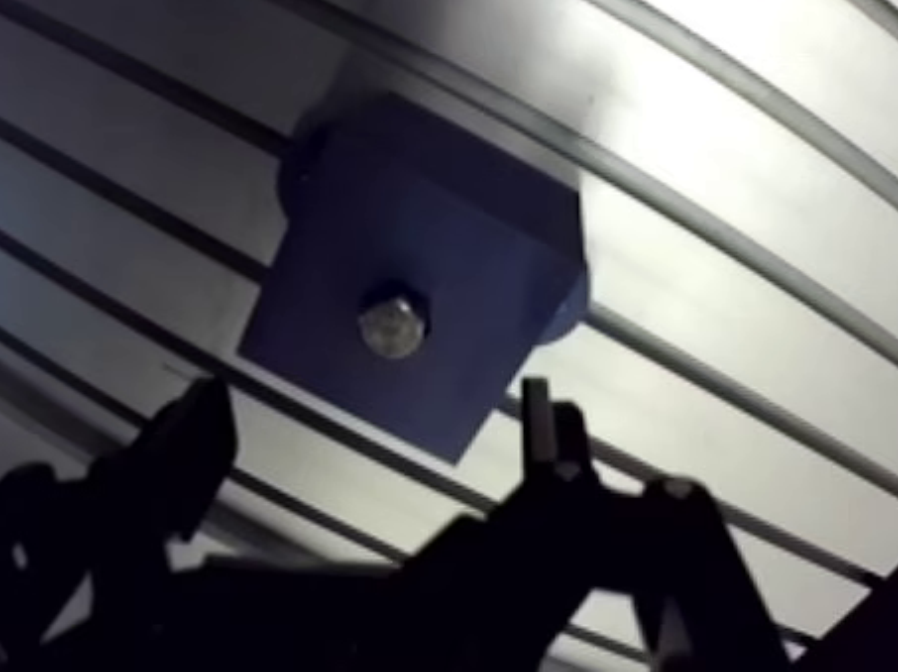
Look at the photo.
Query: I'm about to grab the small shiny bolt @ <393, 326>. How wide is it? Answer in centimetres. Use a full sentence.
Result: To grasp the small shiny bolt @ <393, 326>, the gripper must open about 1.7 centimetres.
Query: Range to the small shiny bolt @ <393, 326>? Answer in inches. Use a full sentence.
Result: The camera sees the small shiny bolt @ <393, 326> at a depth of 7.8 inches.
